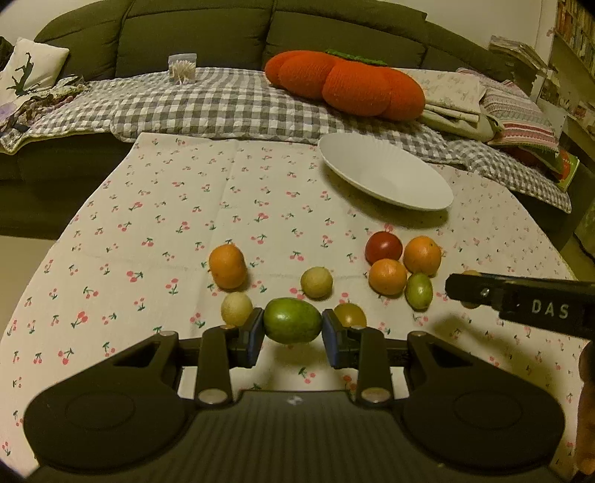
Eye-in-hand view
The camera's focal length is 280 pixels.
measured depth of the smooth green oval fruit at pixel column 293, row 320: 0.14 m
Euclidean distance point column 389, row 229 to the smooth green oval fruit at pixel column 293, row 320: 0.23 m
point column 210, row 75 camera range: 0.66 m
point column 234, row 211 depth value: 0.31 m
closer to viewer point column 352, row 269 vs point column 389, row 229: point column 352, row 269
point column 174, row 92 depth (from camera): 0.44 m
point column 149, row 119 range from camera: 0.41 m
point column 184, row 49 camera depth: 0.72 m
